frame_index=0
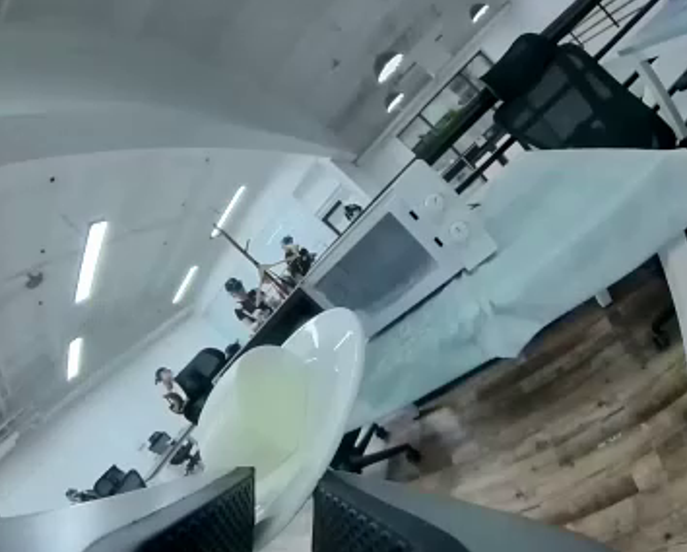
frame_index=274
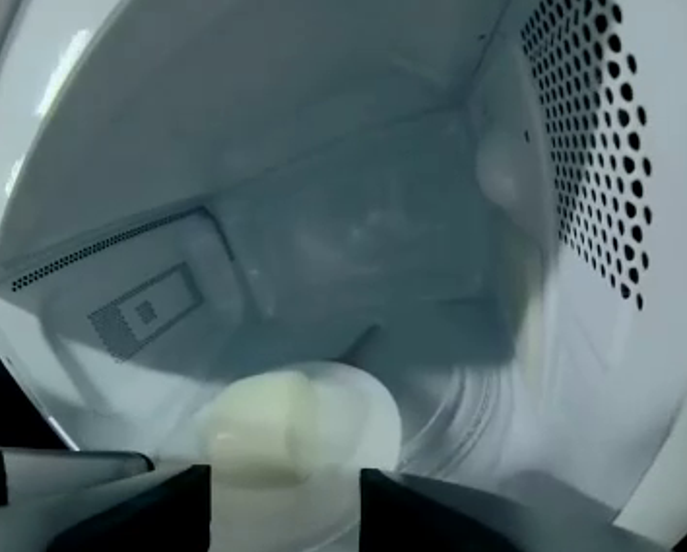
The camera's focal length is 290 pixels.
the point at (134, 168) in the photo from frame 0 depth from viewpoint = 10.1 feet
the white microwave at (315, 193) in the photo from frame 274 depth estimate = 1.0 feet
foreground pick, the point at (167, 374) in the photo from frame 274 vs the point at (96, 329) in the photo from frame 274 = The point at (96, 329) in the photo from frame 274
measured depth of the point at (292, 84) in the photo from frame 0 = 11.7 feet
